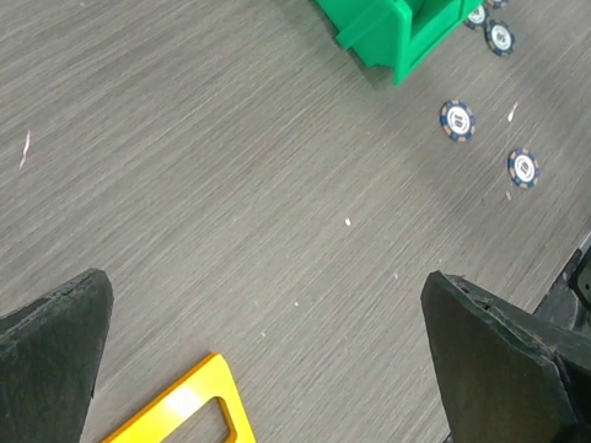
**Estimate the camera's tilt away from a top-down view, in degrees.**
27°

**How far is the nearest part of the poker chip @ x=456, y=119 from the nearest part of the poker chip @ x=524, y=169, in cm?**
5.0 centimeters

